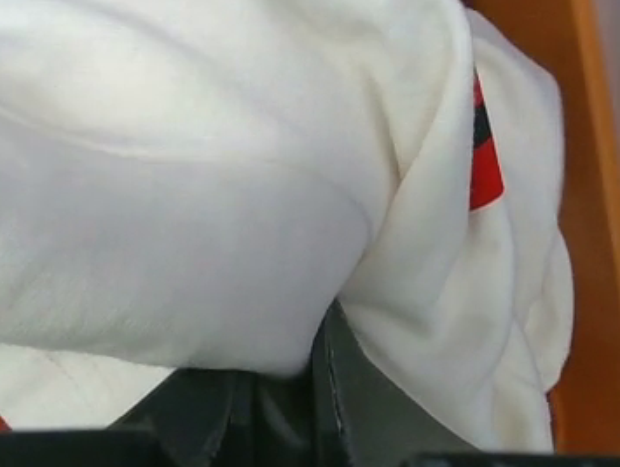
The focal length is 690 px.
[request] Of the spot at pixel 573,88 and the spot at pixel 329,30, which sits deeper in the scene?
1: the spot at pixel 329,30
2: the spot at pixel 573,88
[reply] 2
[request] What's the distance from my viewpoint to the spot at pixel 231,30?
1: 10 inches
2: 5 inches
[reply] 2
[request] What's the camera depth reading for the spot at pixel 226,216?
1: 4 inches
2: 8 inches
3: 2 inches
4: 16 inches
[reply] 1
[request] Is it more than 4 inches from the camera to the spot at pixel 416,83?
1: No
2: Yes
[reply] 2
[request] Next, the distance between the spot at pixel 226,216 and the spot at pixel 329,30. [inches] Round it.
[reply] 2 inches.
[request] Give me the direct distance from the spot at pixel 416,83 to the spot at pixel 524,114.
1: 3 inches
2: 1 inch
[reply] 1
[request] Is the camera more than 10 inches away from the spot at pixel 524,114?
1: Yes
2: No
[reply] 2
